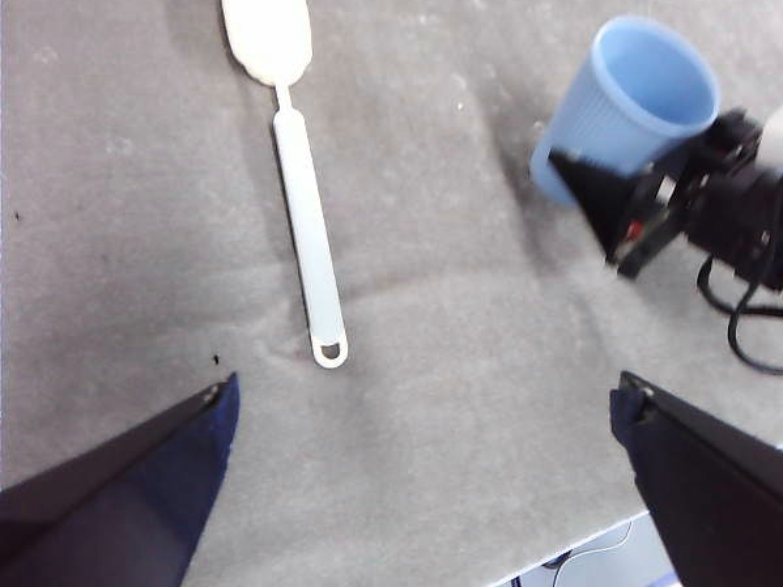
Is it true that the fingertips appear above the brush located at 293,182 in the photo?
No.
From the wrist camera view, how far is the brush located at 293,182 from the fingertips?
25.6 centimetres.
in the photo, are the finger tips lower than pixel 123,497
No.
